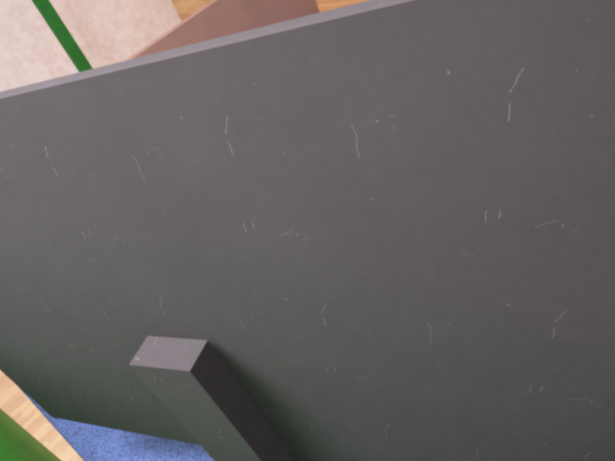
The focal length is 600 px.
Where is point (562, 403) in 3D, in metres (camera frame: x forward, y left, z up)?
(0.312, -0.134, -0.091)

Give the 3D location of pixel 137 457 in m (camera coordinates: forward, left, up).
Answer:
(0.720, 0.205, -0.273)

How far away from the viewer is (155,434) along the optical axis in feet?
1.89

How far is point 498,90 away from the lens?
0.20m

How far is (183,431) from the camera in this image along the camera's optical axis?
542 millimetres

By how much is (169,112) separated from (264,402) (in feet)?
0.82

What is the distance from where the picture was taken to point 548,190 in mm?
224

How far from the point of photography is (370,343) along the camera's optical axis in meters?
0.34

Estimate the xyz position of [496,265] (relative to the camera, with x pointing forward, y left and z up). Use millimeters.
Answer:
(260, -83, -15)

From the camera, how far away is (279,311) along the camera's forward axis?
13.68 inches

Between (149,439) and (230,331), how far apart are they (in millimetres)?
424

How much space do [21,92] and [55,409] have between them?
0.45 meters

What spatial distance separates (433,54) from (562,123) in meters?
0.05

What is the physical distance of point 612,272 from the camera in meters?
0.24

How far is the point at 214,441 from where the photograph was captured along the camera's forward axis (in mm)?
456

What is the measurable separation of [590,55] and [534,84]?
0.062ft

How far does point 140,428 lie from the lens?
1.895ft

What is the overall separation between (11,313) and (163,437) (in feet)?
0.61
